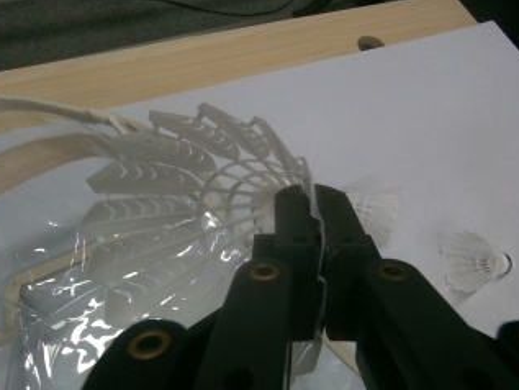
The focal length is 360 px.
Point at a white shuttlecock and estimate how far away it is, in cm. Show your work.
Pixel: (477, 263)
Endpoints: (460, 233), (485, 284)
Apparent span = √((485 - 460)² + (284 - 233)²) = 57 px
Physical span ≈ 6.3 cm
Depth = focal length × physical span / apparent span = 360 × 6.3 / 57 = 39.8 cm
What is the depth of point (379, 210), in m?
0.359
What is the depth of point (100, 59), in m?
0.441
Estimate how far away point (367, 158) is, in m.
0.442
